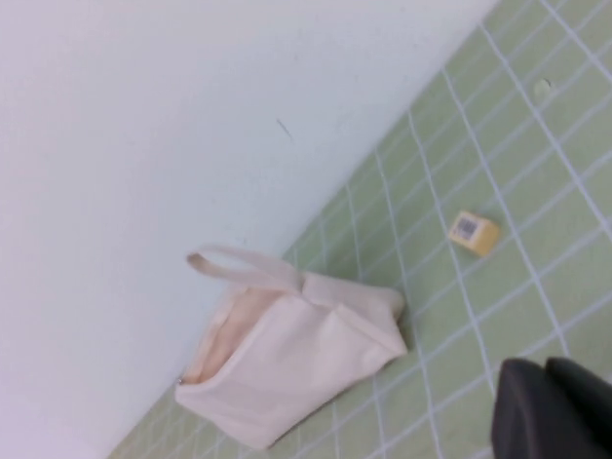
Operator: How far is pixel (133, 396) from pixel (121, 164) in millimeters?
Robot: 380 millimetres
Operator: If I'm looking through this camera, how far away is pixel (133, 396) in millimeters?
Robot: 833 millimetres
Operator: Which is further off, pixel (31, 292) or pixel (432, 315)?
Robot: pixel (31, 292)
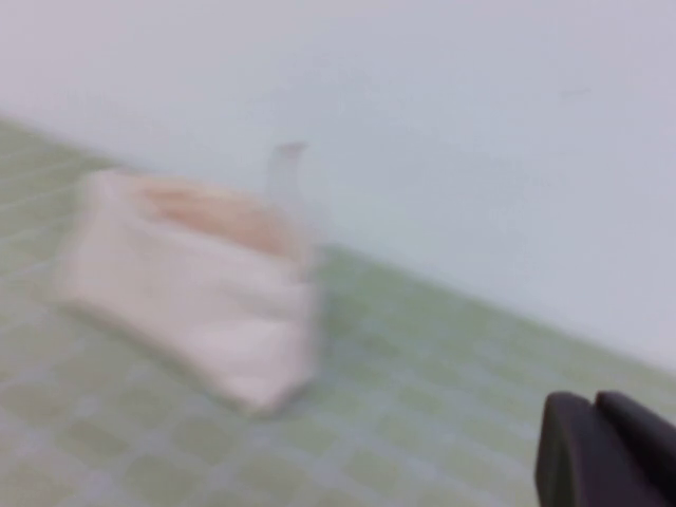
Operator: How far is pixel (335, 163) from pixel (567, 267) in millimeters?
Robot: 234 millimetres
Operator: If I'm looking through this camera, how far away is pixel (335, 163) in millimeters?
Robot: 619 millimetres
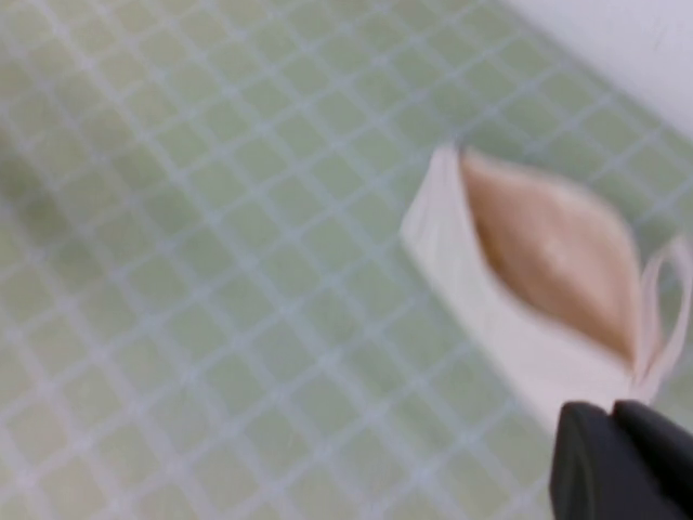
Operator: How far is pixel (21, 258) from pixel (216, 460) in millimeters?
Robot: 212 millimetres
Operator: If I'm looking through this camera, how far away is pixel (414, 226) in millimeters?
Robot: 455 millimetres
